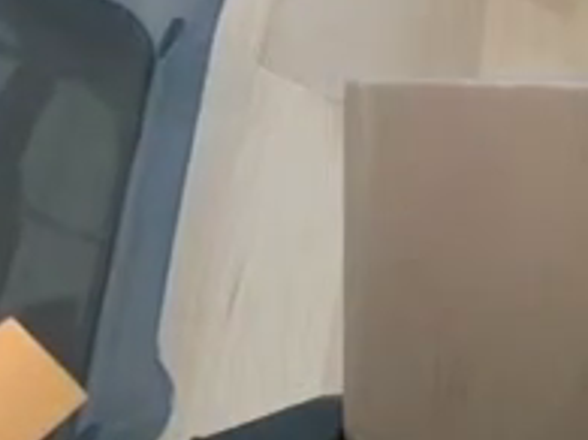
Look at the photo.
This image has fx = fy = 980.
Estimate the real-world distance between the point at 565,76 and the point at 393,209. Use inches. No need to be exact.
Just about 16 inches.
I'd like to know which is nearer the camera: the point at 327,116 or the point at 393,209.
Going with the point at 393,209.
please estimate depth for the point at 113,103
Use inches. No need to be exact.
Around 14 inches.
From the camera, how far is the point at 309,375 in inches? No need to be exact.
Depth: 13 inches.
which one is more distant the point at 565,76 or the point at 399,200
The point at 565,76 is deeper.
Report the depth value at the point at 465,314. Use inches. No need to be exact.
Roughly 3 inches.
